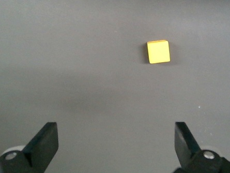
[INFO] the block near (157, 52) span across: 5 centimeters
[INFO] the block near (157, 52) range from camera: 49 centimeters
